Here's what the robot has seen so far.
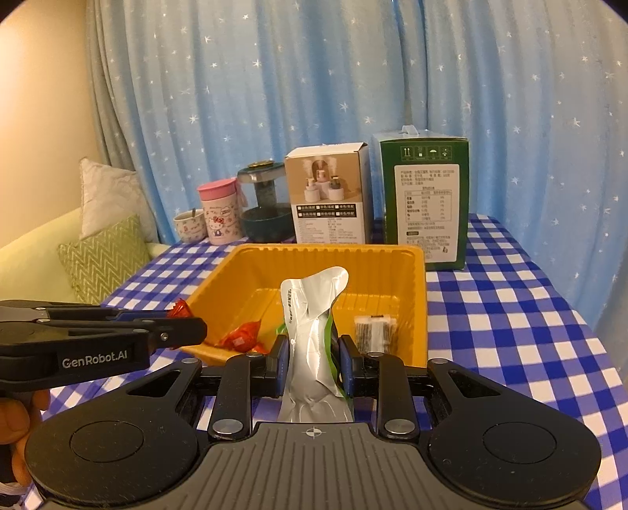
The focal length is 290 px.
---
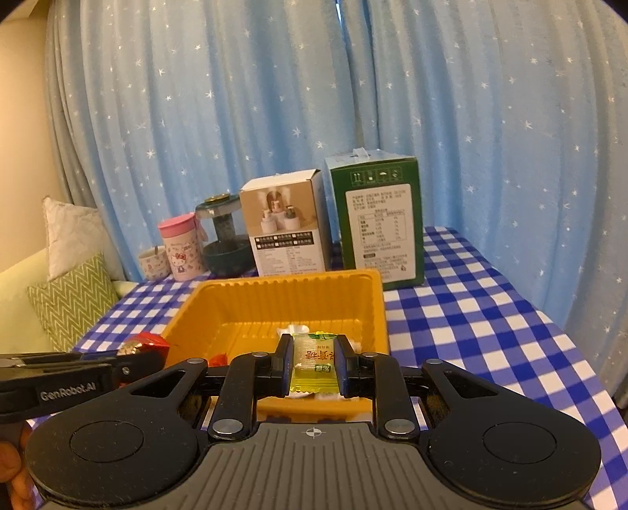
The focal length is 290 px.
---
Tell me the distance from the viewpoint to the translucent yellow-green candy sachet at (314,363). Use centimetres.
12.1

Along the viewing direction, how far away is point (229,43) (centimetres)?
61.6

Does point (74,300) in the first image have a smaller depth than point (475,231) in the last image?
no

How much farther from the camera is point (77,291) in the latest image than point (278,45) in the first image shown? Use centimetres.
29.8

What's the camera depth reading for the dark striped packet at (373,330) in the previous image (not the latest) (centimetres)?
31.5

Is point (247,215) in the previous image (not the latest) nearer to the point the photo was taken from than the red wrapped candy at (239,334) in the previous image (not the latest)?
no

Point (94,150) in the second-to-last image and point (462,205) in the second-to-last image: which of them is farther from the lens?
point (94,150) in the second-to-last image

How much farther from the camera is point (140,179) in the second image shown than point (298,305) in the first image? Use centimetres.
85.8

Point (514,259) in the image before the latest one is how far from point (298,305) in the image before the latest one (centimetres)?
45.4

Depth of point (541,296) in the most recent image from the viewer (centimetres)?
68.2

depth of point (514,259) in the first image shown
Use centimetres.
42.3

